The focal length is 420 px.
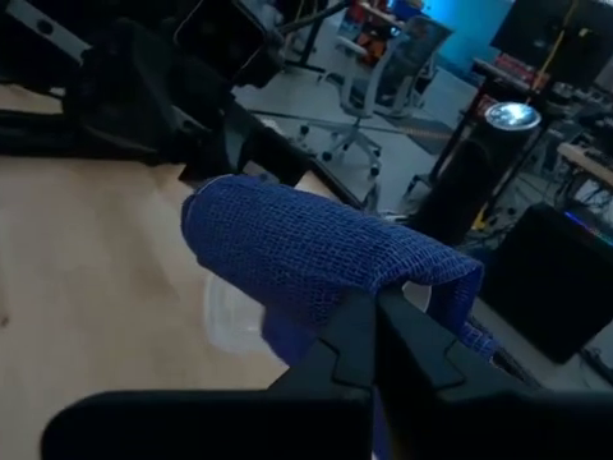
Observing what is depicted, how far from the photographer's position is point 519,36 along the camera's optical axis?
8.122ft

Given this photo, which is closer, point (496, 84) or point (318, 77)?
point (496, 84)

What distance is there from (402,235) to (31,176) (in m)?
0.50

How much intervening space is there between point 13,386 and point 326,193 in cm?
52.3

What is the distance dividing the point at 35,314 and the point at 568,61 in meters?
2.71

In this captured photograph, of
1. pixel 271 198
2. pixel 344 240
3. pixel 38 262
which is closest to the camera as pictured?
pixel 344 240

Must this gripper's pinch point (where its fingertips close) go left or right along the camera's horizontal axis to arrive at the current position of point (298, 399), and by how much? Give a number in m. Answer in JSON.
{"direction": "left", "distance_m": 0.019}

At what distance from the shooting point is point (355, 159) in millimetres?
3303

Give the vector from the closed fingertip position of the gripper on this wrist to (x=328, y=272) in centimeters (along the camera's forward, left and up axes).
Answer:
(0.9, 1.1, 0.7)

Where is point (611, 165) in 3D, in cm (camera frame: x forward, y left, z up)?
(207.8, -162.1, 34.4)

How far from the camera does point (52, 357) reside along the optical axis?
0.33 metres

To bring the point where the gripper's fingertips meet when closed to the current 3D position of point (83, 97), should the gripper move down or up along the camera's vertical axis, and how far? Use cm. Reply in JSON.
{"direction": "up", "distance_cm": 8.7}

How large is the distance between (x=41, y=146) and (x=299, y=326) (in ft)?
1.69

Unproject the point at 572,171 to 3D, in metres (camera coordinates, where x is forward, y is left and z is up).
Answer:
(2.428, -1.642, 0.358)

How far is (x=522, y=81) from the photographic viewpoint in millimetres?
2449

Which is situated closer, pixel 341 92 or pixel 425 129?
pixel 341 92

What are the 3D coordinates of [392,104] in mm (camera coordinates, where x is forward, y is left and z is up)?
(2909, -617, 895)

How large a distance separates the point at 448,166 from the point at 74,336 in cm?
97.5

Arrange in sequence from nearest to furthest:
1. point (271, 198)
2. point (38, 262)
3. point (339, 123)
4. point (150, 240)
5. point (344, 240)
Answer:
point (344, 240)
point (271, 198)
point (38, 262)
point (150, 240)
point (339, 123)

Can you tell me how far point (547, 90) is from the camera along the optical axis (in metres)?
2.32

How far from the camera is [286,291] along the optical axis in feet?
0.42

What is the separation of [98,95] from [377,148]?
3.28 meters

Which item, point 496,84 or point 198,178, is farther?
point 496,84

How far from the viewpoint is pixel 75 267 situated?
1.338 feet

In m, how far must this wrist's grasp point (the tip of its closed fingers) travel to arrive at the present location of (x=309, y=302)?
0.02

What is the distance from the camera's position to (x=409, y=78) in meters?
2.87

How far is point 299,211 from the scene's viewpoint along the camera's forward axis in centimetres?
14.1
